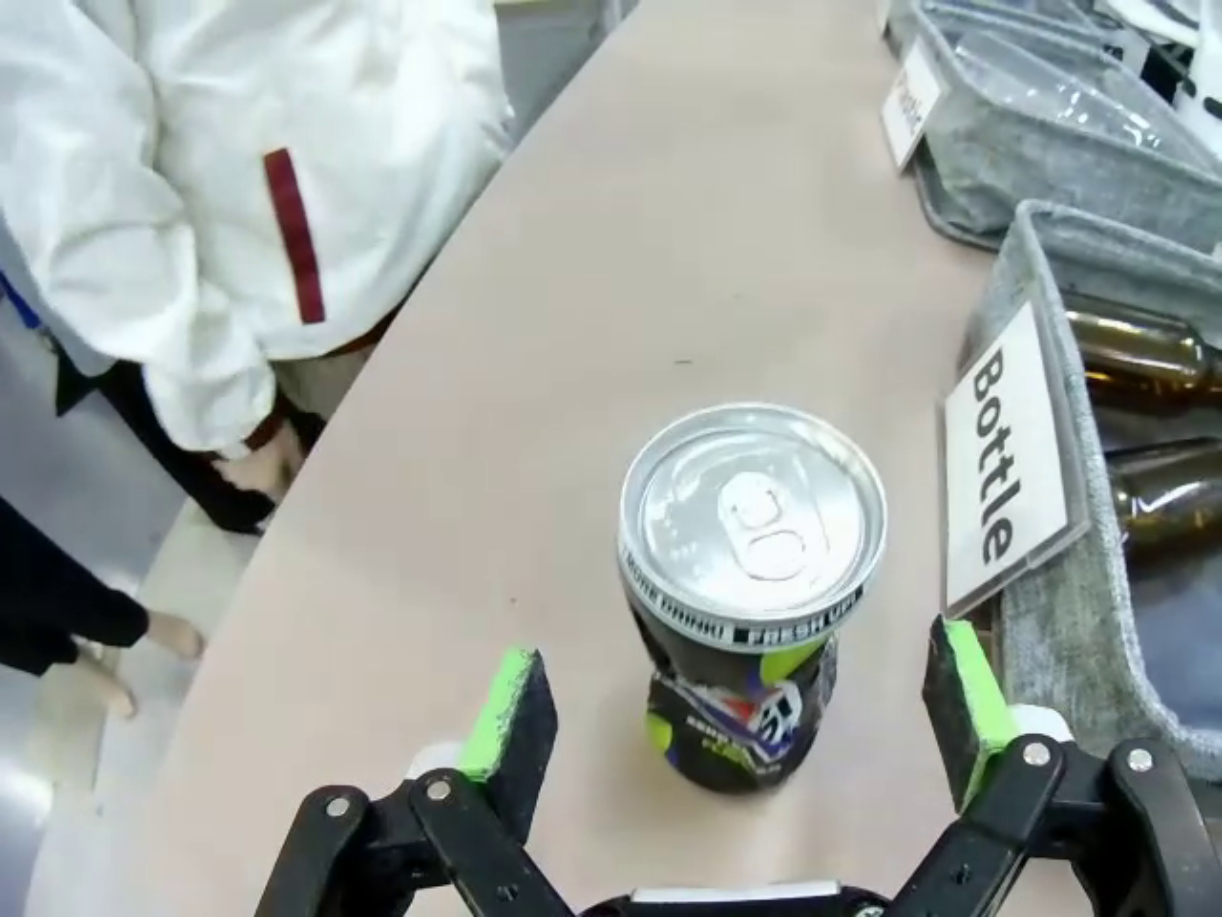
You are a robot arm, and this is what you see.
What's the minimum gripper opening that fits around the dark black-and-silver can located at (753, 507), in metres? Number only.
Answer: 0.045
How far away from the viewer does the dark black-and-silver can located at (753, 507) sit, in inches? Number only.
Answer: 5.3
